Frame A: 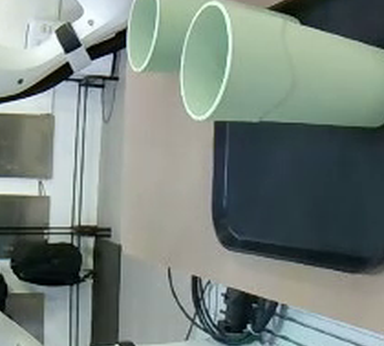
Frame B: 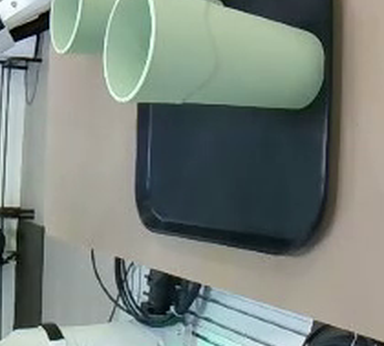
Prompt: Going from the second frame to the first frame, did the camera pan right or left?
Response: left

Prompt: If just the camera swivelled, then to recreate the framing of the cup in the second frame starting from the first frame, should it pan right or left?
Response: right

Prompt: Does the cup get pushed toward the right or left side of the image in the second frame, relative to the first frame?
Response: left

